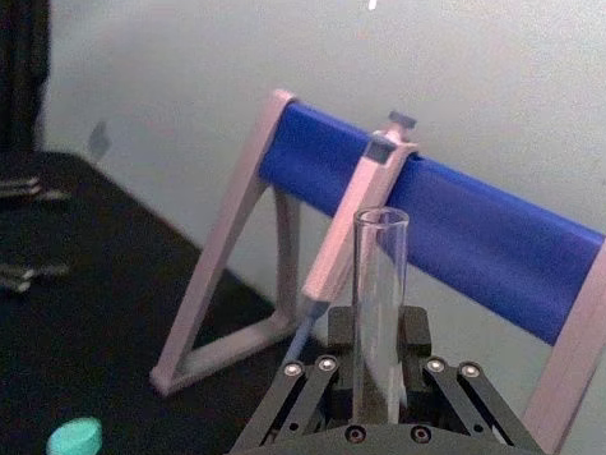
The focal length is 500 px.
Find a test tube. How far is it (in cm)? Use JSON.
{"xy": [373, 312], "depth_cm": 14.2}
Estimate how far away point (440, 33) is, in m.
0.44
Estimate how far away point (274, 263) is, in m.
0.60
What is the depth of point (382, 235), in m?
0.14
